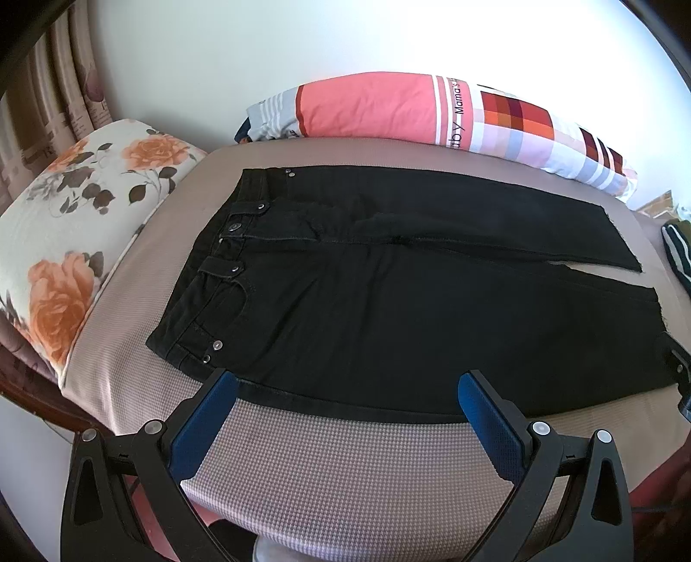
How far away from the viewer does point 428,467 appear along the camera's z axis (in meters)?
0.174

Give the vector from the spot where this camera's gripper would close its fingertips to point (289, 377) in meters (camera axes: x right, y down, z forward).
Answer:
(-0.049, 0.039, 0.087)

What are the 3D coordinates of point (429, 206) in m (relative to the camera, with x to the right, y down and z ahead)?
(0.113, -0.116, 0.336)

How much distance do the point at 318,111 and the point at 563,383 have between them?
2.002 feet

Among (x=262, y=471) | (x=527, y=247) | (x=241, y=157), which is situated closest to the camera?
(x=262, y=471)

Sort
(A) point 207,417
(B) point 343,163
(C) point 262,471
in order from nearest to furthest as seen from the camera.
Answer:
(A) point 207,417 < (C) point 262,471 < (B) point 343,163

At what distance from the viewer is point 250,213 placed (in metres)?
0.335

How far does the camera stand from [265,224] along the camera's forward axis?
31.9cm

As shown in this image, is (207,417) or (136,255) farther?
(136,255)

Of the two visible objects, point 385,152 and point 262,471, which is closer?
point 262,471

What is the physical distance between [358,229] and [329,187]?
0.389 feet

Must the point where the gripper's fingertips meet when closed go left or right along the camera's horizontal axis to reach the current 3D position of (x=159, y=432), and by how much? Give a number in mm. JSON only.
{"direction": "left", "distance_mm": 59}

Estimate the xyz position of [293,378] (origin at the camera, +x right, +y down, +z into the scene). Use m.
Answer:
(-0.045, 0.074, 0.217)

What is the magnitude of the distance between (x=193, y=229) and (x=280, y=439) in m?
0.329

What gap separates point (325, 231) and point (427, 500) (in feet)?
0.968

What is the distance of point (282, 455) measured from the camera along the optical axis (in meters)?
0.185

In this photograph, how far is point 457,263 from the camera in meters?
0.283

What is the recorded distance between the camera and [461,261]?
284 millimetres

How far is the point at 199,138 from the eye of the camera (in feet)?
2.006

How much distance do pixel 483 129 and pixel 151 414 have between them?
68.0 cm

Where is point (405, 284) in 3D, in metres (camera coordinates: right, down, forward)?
(0.061, -0.007, 0.271)

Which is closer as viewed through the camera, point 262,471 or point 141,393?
point 262,471

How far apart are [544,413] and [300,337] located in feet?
0.809

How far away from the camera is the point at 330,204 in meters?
0.346

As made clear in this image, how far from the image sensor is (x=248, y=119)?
1.759 feet

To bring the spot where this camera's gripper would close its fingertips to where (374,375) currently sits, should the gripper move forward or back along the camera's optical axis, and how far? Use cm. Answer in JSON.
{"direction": "forward", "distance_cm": 8.9}

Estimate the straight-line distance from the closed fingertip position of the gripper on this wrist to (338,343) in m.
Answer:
0.106
